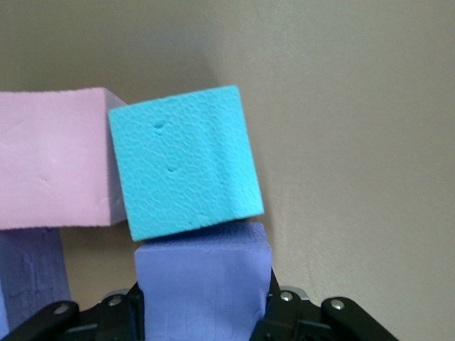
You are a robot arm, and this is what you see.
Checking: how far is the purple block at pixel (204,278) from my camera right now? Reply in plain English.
About 11.5 centimeters.
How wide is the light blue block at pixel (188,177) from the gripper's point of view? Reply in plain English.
It's about 5.7 centimeters across.
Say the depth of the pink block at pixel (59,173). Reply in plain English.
Looks like 12.1 centimeters.
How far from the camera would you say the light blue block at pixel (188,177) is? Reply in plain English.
Depth: 11.9 centimeters.
